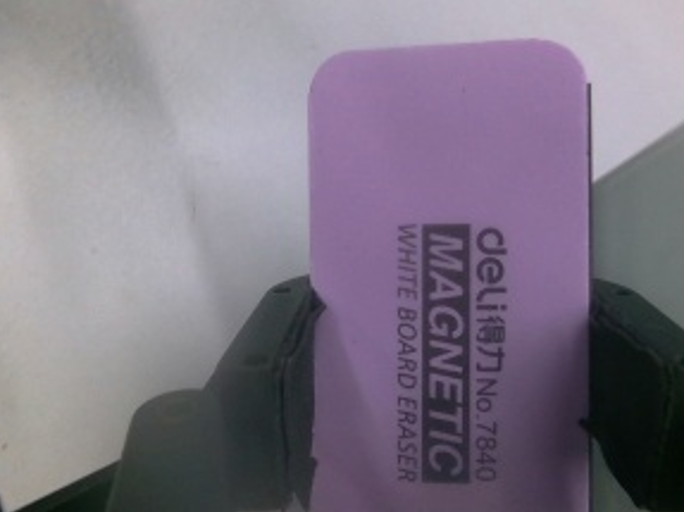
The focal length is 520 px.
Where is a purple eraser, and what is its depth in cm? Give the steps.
Pixel: (451, 122)
Edge pixels: (328, 306), (588, 304)
Apparent size = √((588 - 328)² + (306 - 304)²) = 260 px
Physical size ≈ 4.1 cm
Depth = focal length × physical size / apparent size = 520 × 4.1 / 260 = 8.2 cm
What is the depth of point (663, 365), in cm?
6.5
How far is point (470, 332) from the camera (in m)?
0.08
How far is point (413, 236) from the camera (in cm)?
8.2
